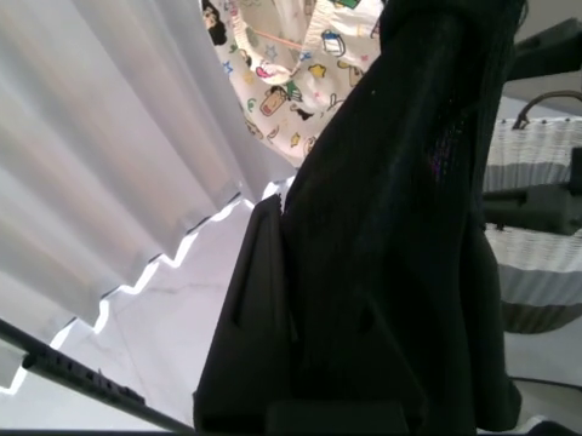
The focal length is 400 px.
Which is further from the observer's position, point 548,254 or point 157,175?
point 157,175

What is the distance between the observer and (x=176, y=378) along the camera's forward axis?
4.003 ft

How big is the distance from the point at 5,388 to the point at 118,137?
100.4 centimetres

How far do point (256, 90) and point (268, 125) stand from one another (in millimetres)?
58

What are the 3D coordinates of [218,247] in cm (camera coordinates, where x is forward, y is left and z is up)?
(149.3, 27.7, -11.5)

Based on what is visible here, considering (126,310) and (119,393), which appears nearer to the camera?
(119,393)

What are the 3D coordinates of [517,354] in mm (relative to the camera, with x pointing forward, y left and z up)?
(984, -533, -324)

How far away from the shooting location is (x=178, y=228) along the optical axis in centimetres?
151.5

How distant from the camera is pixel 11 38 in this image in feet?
2.713

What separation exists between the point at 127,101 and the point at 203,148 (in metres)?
0.321

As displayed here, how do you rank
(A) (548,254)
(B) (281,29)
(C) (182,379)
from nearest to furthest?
(B) (281,29)
(A) (548,254)
(C) (182,379)

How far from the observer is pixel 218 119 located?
1294mm

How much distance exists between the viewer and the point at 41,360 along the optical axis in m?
0.513

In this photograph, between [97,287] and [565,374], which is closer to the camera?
[565,374]

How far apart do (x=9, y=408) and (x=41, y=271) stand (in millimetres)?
515

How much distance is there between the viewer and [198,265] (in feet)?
4.815

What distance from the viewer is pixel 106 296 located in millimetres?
1466

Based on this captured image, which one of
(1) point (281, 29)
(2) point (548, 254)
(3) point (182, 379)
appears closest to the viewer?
(1) point (281, 29)

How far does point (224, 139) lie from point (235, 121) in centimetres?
7.7

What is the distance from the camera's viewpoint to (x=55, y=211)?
1144 mm

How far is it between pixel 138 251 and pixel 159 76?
669 millimetres

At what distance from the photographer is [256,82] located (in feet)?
1.953

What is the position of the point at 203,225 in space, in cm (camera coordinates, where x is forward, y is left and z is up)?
(156.0, 35.4, -3.3)
